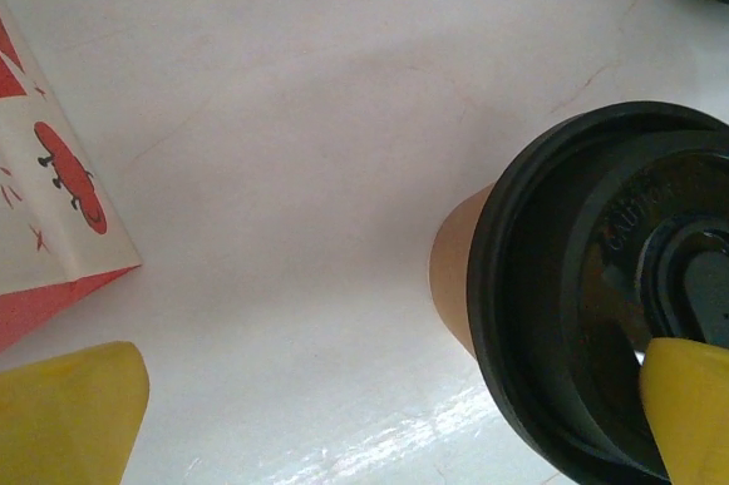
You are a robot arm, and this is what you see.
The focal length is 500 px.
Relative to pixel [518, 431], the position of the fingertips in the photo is higher.
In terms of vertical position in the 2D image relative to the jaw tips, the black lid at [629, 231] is further up.
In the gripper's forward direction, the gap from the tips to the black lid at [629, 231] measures 15 mm.
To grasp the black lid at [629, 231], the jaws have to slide right.
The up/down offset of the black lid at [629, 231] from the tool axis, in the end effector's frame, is 21 mm up.
